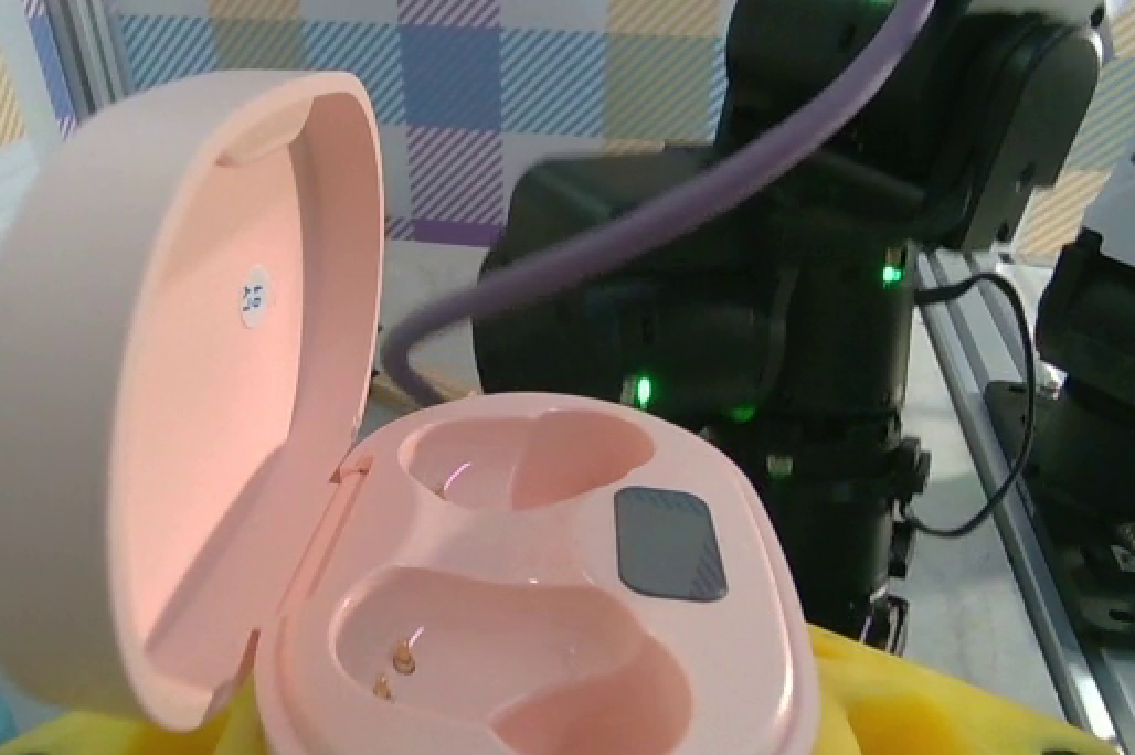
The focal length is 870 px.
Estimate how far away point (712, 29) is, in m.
0.68
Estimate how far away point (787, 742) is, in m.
0.07
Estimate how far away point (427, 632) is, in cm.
7.8
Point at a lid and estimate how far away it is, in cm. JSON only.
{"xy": [157, 224], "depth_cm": 6.4}
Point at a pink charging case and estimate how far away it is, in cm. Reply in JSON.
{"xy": [511, 619], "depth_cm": 7.8}
